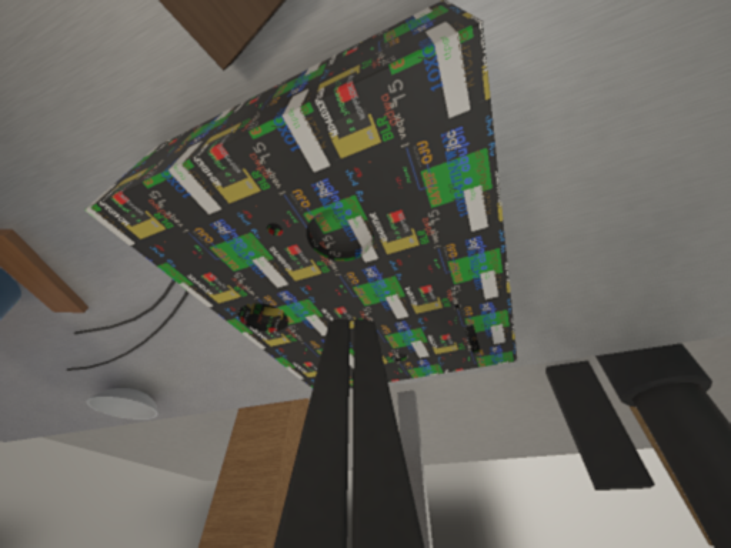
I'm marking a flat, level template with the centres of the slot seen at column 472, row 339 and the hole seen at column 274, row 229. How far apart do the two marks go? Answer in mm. 143 millimeters
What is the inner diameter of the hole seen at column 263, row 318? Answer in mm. 30 millimeters
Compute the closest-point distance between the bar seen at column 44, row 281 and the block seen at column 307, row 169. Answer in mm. 145 millimeters
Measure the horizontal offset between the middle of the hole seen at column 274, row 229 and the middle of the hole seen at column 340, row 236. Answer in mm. 29 millimeters
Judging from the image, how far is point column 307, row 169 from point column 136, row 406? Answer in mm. 507 millimeters
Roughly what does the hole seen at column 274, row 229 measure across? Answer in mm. 7 millimeters
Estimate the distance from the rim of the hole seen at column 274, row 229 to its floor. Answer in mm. 5 millimeters
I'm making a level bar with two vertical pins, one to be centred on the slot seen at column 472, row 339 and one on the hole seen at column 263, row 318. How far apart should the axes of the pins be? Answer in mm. 134 millimeters
